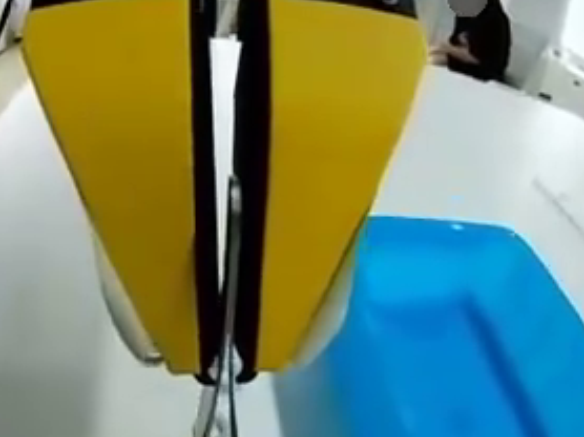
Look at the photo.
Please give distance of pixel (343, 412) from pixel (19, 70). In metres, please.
Close to 3.66 metres.

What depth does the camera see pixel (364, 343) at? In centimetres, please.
Roughly 15 centimetres.

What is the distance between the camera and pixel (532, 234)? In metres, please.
I'd estimate 0.35 metres.

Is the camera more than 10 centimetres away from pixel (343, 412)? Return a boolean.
true

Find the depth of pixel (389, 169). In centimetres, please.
About 38 centimetres from the camera.

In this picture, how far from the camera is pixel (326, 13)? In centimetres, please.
I'd estimate 5 centimetres.

